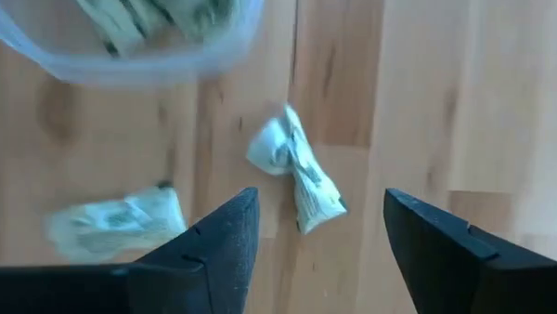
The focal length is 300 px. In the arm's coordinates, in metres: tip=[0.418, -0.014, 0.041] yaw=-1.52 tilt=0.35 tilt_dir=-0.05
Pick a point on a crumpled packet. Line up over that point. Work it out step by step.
Crumpled packet: pixel (297, 170)
Going straight down, the gripper lands at: (315, 185)
Gap right in the picture ~ -0.009 m
Gap up in the picture ~ 0.007 m
Picture right, in the arm's axes = (cos(yaw), sin(yaw)) = (cos(-1.52), sin(-1.52)) = (0.051, -0.999)
Picture up, in the arm's axes = (-sin(yaw), cos(yaw)) = (0.999, 0.051)
Move = gap right * picture right + gap up * picture up = -0.009 * (0.051, -0.999) + 0.007 * (0.999, 0.051) = (0.007, 0.009) m
Target = tip + move = (0.418, -0.014) + (0.007, 0.009) = (0.425, -0.005) m
Distance to move = sqrt(0.007**2 + 0.009**2) = 0.011 m
Lined up before the move (within 0.02 m)? 0.011 < 0.02, so yes
